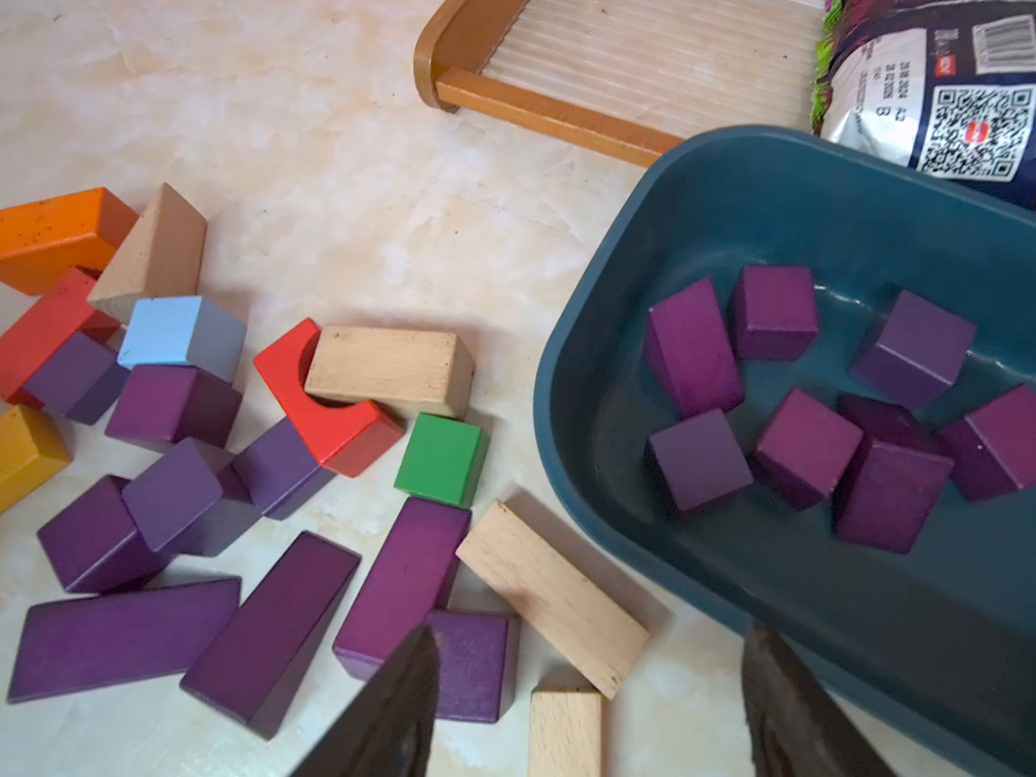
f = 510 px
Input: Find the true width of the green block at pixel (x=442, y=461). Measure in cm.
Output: 3.2 cm
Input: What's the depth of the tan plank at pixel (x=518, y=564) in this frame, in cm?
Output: 19.2 cm
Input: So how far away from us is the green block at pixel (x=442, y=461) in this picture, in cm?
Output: 20.7 cm
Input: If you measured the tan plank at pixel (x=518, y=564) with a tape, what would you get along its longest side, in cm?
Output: 7.4 cm
